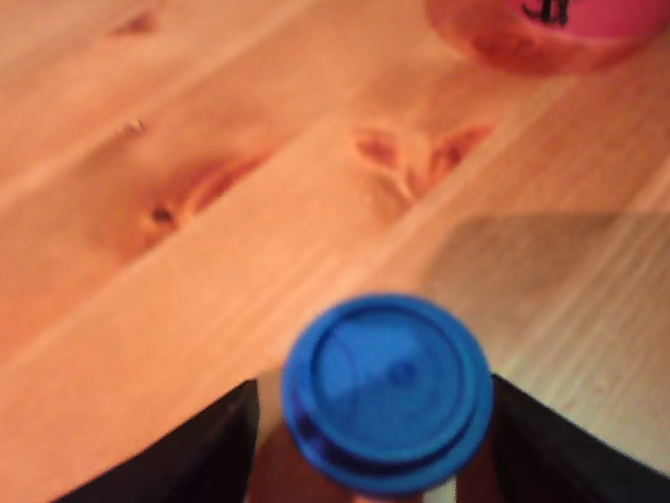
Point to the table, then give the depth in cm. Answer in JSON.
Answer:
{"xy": [120, 104], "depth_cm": 20.5}

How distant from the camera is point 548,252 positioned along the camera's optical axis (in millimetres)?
162

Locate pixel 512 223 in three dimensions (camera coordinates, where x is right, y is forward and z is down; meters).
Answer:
(0.051, 0.169, -0.008)

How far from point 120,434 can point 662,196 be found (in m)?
0.161

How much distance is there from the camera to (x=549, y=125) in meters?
0.190

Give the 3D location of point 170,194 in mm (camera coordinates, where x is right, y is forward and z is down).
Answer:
(-50, 181, -17)

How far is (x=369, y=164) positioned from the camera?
18.4 centimetres

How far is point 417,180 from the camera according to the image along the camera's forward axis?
7.06 inches

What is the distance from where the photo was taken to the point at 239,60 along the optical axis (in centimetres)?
21.6

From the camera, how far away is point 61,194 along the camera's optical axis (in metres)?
0.182

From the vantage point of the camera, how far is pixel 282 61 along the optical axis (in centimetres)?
21.5

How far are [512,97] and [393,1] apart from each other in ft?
0.222

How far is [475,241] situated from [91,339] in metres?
0.106

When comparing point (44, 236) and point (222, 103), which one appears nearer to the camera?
point (44, 236)

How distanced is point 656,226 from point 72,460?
16.3 centimetres

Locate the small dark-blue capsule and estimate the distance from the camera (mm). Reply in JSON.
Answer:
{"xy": [386, 391], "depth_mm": 103}

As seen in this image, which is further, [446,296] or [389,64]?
[389,64]

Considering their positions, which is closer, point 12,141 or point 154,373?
point 154,373

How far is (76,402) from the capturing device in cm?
14.3
